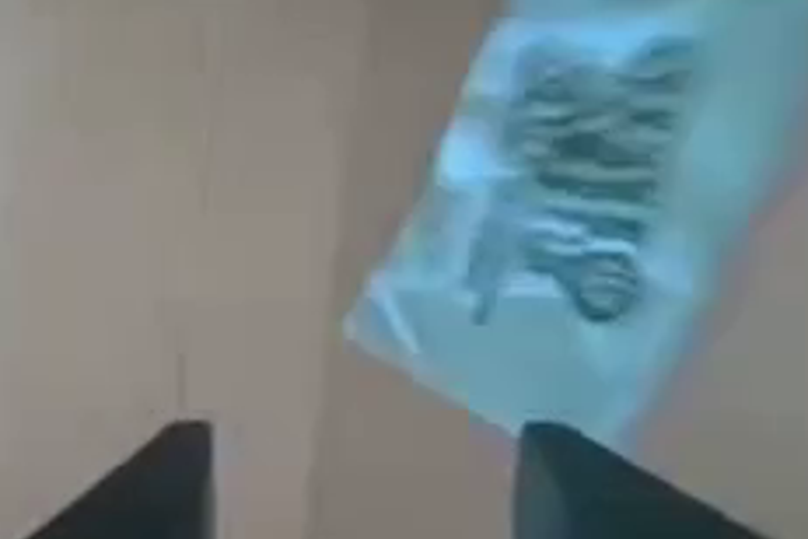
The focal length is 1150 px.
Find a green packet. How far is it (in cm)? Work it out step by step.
Location: (645, 85)
Endpoints: (461, 100), (741, 237)
Apparent size = √((741 − 461)² + (237 − 100)²) = 312 px
Actual size ≈ 3.5 cm
Distance from the camera = focal length × actual size ÷ apparent size = 1150 × 3.5 ÷ 312 = 12.9 cm
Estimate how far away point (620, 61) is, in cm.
12.8
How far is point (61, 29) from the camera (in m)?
0.155
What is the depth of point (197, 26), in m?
0.150
